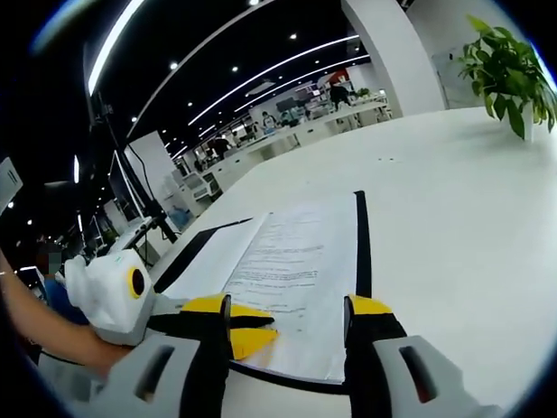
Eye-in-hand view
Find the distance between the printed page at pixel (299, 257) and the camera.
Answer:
About 0.25 metres.
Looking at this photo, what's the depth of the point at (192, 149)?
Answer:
About 5.41 metres.
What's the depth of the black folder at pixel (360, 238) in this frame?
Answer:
About 0.23 metres.
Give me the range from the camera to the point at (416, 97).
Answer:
About 1.69 metres.
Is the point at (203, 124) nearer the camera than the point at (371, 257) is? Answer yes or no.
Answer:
No.
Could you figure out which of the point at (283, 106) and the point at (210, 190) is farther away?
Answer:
The point at (283, 106).
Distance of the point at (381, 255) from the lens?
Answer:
About 0.19 metres.
